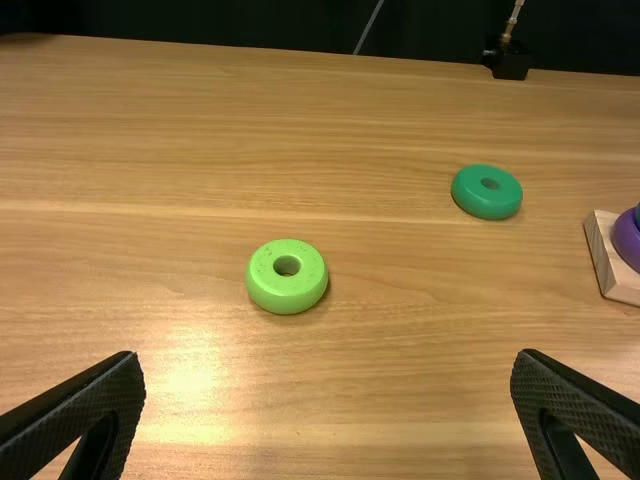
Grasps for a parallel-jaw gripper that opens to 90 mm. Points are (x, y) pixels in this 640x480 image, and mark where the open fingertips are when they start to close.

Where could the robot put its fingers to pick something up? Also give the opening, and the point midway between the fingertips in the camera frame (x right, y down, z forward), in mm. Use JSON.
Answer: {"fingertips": [[230, 282], [342, 283]], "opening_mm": 72, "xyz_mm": [-23, 29, 253]}

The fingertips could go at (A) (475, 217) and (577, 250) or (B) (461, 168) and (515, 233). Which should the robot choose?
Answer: B

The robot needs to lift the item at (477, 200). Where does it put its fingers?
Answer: [[439, 181], [529, 215]]

